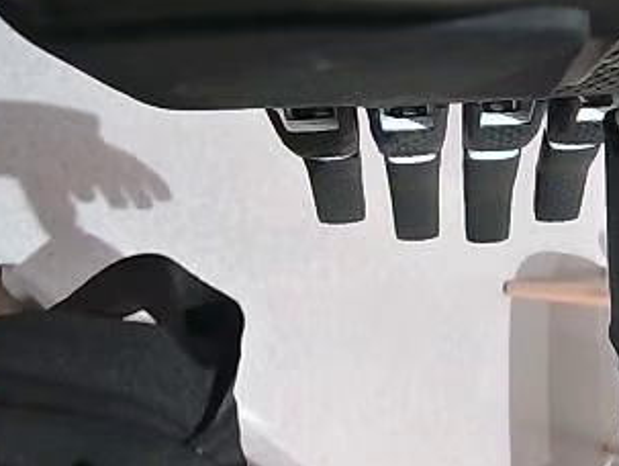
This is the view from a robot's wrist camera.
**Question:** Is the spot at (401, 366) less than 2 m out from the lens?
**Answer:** yes

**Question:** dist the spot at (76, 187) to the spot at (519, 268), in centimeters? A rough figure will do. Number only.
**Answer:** 67

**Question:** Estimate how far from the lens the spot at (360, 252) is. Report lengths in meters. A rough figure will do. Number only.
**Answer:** 0.79

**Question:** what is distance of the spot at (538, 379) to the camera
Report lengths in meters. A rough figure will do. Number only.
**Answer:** 1.04

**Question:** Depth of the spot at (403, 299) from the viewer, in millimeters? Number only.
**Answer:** 836

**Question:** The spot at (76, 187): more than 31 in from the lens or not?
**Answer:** no

